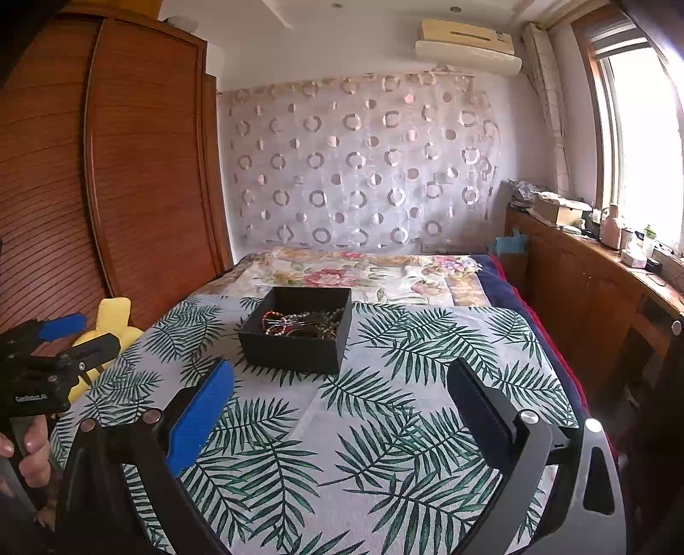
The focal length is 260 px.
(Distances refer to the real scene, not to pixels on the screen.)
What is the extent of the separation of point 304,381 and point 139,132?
3.783 ft

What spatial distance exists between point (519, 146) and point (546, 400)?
2267 mm

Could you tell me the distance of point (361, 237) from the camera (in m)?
2.19

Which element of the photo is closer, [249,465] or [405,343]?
[249,465]

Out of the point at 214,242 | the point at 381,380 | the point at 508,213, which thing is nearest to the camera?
the point at 381,380

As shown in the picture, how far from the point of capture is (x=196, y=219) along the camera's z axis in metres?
1.19

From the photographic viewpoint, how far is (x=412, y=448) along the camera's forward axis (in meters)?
0.21

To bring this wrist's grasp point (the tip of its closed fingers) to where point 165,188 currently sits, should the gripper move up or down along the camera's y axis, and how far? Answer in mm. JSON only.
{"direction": "up", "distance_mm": 490}

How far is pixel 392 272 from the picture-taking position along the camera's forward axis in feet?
4.28

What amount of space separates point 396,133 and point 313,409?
2061 millimetres

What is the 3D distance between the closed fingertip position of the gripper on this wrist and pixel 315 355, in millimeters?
181

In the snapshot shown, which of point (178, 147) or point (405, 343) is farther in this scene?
point (178, 147)

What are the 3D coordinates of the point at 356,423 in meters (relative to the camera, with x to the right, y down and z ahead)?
(0.016, 0.140, 0.246)

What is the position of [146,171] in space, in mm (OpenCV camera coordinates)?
(-817, -491, 801)

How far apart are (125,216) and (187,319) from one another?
0.70 m

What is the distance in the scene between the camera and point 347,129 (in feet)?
5.94

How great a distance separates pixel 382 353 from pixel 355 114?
79.54 inches

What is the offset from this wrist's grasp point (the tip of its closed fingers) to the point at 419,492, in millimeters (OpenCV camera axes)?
(66, 139, 39)

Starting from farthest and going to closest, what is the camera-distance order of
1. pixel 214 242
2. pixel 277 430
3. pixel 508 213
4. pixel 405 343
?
pixel 508 213
pixel 214 242
pixel 405 343
pixel 277 430

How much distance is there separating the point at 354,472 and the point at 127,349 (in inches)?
17.06

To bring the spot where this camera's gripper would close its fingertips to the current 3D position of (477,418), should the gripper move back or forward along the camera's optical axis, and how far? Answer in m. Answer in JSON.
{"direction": "back", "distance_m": 0.055}

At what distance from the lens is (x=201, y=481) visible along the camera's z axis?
0.575 ft

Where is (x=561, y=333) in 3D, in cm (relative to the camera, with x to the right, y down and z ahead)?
(128.8, 26.6, 111.4)

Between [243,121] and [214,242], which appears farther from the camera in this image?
[243,121]

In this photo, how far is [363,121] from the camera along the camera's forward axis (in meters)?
1.76

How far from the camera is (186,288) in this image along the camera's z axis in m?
1.15

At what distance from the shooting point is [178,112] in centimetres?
88.0
